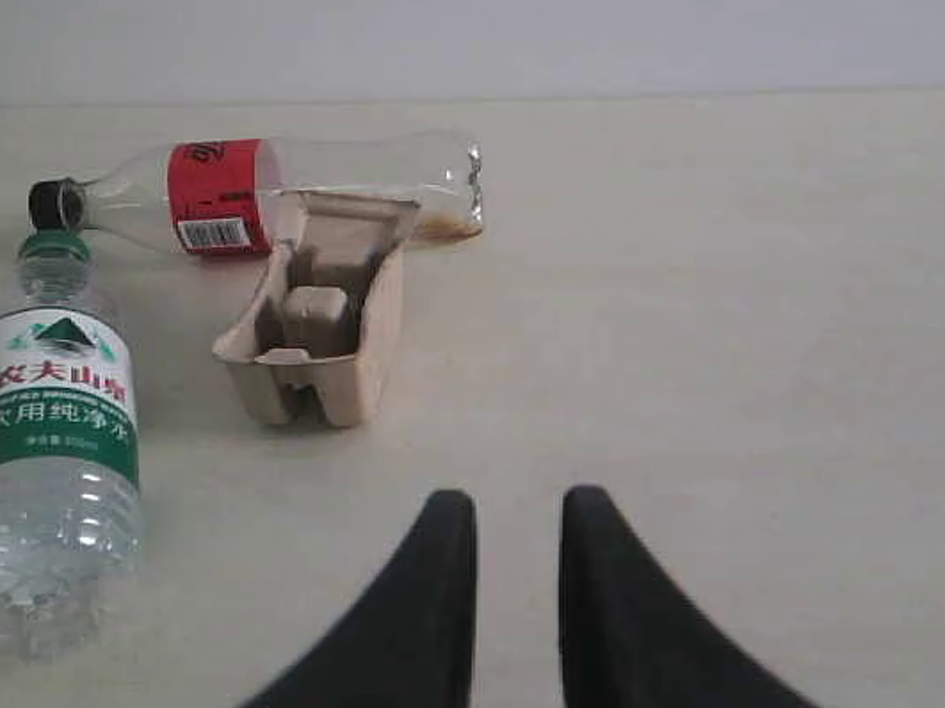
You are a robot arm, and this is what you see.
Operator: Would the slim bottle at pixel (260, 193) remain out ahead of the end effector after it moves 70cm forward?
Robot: No.
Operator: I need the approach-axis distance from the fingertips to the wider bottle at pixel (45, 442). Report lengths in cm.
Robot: Along the tool axis, the wider bottle at pixel (45, 442) sits beyond the tool tip by 17cm.
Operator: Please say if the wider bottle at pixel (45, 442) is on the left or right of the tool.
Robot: To grasp the wider bottle at pixel (45, 442), the jaws have to slide left.
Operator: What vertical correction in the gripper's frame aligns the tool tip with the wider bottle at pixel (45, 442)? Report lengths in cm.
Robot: In the gripper frame, the vertical correction needed to align with the wider bottle at pixel (45, 442) is 7cm down.
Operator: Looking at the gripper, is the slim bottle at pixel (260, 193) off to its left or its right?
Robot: In the photo, the slim bottle at pixel (260, 193) is found to the left of the gripper.
